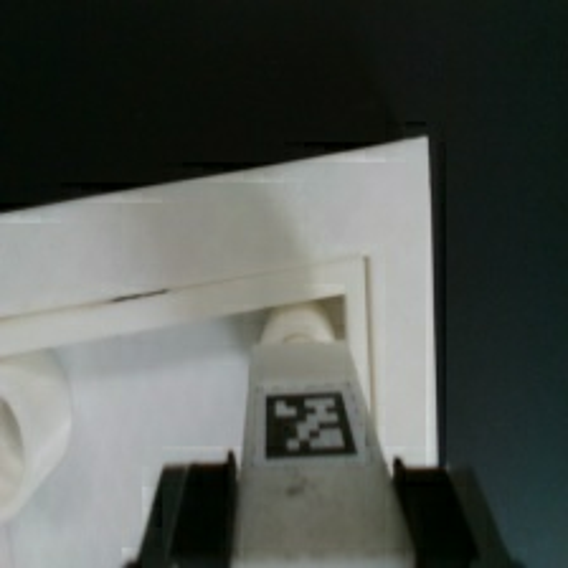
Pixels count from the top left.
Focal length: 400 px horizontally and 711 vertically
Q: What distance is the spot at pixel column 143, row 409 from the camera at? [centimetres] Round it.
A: 17 cm.
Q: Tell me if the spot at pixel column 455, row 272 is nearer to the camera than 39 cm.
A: Yes.
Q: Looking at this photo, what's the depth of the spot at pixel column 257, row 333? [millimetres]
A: 165 mm.
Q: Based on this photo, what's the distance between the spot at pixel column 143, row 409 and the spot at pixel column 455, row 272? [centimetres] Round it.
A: 13 cm.
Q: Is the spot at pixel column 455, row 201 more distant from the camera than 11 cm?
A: Yes.
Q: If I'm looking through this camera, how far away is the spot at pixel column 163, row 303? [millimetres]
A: 139 mm.
